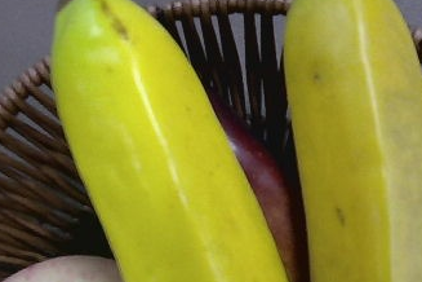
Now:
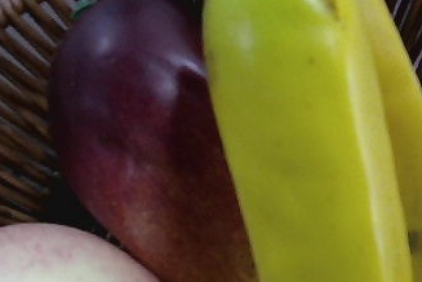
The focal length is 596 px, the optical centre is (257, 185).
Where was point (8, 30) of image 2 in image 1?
[28, 100]
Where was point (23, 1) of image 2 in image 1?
[40, 75]
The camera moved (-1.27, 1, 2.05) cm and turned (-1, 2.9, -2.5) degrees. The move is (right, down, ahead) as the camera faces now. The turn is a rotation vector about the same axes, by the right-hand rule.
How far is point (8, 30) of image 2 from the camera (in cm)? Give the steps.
Match in image 1: (28, 100)
Lens distortion: small
With the camera's turn undone = (28, 100) rotated by (1, -2.9, 2.5) degrees = (-4, 77)
Disparity in y = 77 - 30 = 47 px
Pixels from centre = 77 - 185 = -108 px
Depth = (focal length · move down - pixels from centre · move ahead) / disparity = (596 · 1 - (-108) · 2.05) / 47 = (596 - (-221.4)) / 47 = 817.4 / 47 = 17.4 cm
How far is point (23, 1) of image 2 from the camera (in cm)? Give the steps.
Match in image 1: (40, 75)
Lens distortion: small
With the camera's turn undone = (40, 75) rotated by (1, -2.9, 2.5) degrees = (10, 52)
Disparity in y = 52 - 1 = 51 px
Pixels from centre = 52 - 185 = -133 px
Depth = (focal length · move down - pixels from centre · move ahead) / disparity = (596 · 1 - (-133) · 2.05) / 51 = (596 - (-272.65)) / 51 = 868.65 / 51 = 17.0 cm
